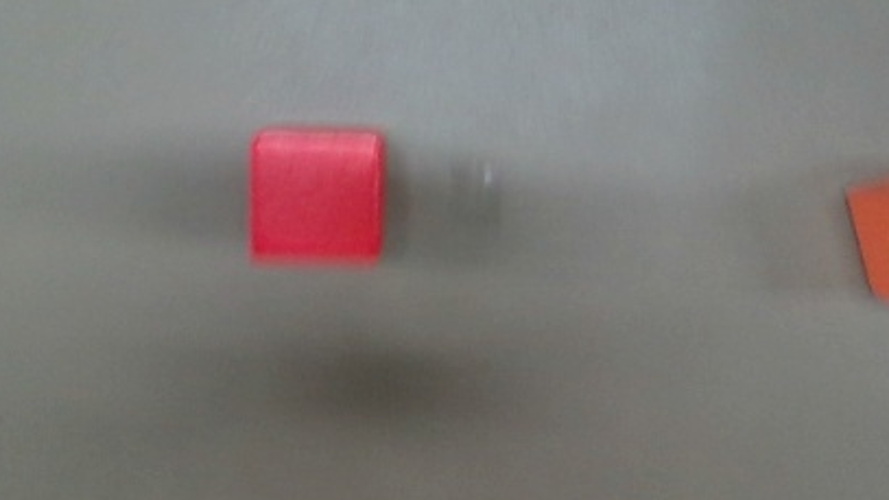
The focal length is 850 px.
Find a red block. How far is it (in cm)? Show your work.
Location: (315, 177)
Edge pixels: (318, 129), (318, 263)
Size in the image = 263 - 129 = 134 px
Actual size ~ 5.3 cm
Depth = focal length * actual size / size in the image = 850 * 5.3 / 134 = 33.6 cm
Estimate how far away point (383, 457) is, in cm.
38.3
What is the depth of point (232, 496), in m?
0.39
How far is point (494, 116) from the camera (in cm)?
35.9
